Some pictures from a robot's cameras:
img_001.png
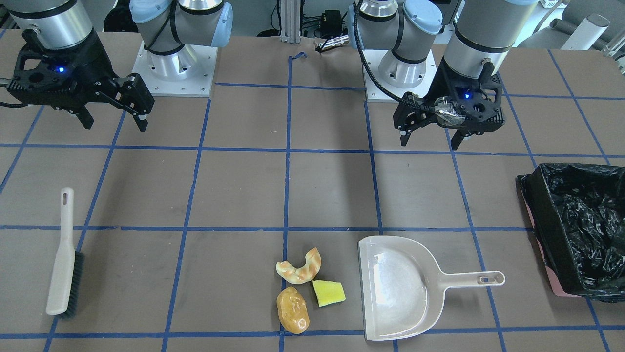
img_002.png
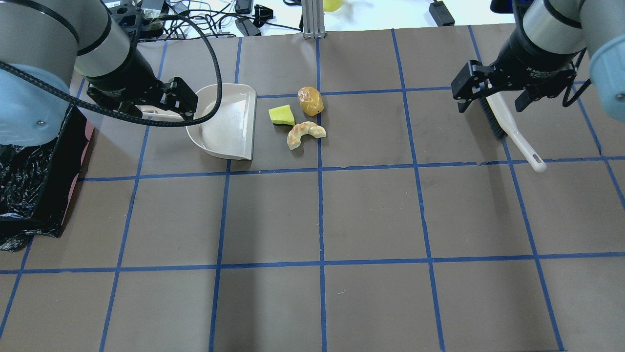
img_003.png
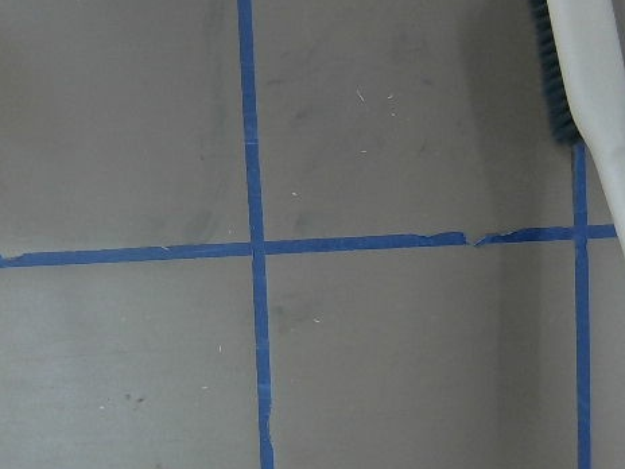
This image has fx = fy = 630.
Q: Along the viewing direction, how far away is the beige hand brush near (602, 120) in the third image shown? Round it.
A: 41 cm
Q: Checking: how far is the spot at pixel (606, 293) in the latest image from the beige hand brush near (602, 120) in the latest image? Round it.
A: 13 cm
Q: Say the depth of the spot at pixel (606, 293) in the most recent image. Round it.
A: 46 cm
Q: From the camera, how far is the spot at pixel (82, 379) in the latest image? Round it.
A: 46 cm
